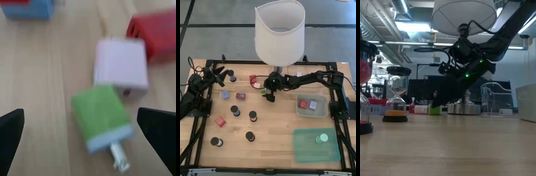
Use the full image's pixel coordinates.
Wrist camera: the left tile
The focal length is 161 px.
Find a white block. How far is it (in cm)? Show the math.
Position in the image: (119, 63)
Opposite edges: (95, 60), (146, 64)
Size in pixels = sqrt((146 - 95)**2 + (64 - 60)**2) = 51 px
Actual size ~ 3.9 cm
Depth = focal length * actual size / size in pixels = 161 * 3.9 / 51 = 12.3 cm
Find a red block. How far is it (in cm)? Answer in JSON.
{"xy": [170, 32], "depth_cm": 13.5}
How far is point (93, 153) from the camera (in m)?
0.119
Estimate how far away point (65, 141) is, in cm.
12.4
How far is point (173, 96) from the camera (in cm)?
13.8
